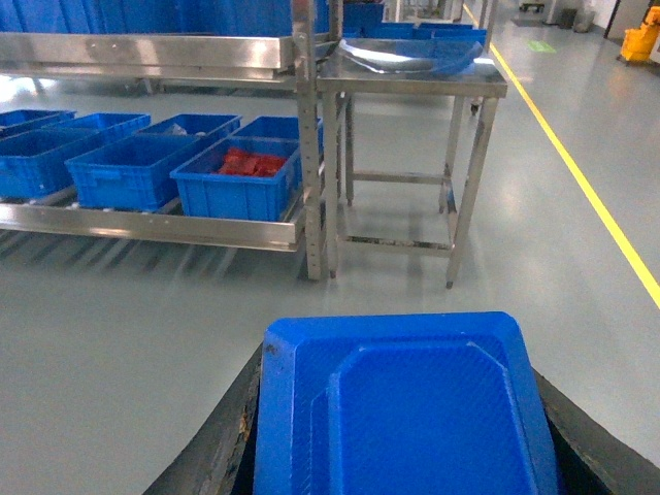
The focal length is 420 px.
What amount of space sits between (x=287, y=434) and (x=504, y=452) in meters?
0.034

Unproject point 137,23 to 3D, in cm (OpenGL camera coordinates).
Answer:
(-61.6, 71.8, -126.3)

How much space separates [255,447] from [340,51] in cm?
166.5

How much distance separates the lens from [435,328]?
7.2 centimetres

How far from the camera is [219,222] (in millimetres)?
1376

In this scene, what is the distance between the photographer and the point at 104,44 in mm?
1063

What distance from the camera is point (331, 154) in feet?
4.443

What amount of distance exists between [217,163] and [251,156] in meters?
0.139

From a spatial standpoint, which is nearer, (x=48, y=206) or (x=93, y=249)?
(x=48, y=206)

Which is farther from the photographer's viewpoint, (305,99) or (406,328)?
(305,99)

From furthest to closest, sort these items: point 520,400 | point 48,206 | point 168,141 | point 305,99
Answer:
point 168,141, point 48,206, point 305,99, point 520,400

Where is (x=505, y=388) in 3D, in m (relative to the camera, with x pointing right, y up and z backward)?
(0.027, -0.022, -0.069)

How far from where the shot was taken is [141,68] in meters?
1.086

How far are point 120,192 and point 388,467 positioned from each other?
1.594 metres

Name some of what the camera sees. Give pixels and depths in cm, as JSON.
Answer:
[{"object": "steel table", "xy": [413, 71], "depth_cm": 127.3}, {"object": "bottom shelf", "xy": [155, 224], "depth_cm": 141.5}, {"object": "blue bin", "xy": [124, 174], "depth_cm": 139.6}]

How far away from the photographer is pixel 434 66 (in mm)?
1312

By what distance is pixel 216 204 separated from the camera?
136.0 cm

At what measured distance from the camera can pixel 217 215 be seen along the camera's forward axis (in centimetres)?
138.0
